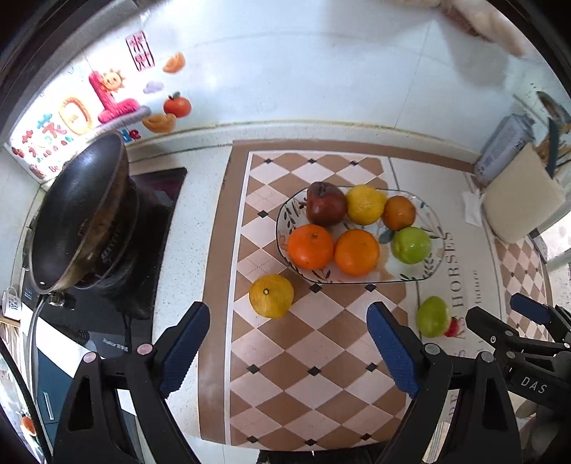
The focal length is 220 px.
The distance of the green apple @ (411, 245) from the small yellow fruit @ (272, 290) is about 8 inches.
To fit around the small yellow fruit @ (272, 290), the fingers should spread 2 inches.
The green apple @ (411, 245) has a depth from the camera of 11 inches.
